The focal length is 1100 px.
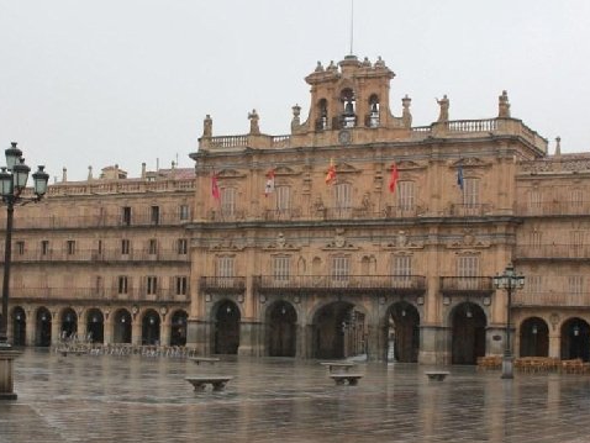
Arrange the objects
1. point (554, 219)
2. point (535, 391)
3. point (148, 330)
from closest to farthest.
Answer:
point (535, 391), point (554, 219), point (148, 330)

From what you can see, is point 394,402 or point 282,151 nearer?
point 394,402

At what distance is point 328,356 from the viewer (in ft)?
195

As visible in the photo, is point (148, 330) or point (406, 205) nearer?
point (406, 205)

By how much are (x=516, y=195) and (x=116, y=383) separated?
29899 mm

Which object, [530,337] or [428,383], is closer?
[428,383]

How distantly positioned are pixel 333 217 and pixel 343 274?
2.95m

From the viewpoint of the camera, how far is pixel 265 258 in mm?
58495

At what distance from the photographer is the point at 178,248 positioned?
6496 centimetres

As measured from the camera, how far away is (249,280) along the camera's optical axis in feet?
193

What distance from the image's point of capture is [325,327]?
5961 centimetres

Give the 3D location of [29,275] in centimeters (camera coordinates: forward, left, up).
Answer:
(6936, 1678, -343)

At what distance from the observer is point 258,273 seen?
58.6 meters

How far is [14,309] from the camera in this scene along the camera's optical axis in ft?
230

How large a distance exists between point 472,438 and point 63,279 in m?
55.0

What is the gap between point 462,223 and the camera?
5347 cm

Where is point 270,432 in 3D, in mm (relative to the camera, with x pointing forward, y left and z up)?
(15875, 346, -3032)

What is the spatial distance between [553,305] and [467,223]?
5567mm

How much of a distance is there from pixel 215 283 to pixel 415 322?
1094 centimetres

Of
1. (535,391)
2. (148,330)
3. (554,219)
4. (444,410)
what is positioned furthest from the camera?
(148,330)

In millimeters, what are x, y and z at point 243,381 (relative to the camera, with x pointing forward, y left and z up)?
(30726, 1426, -4465)

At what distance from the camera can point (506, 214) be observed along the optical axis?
52.6m

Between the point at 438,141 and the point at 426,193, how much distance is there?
2.64 metres
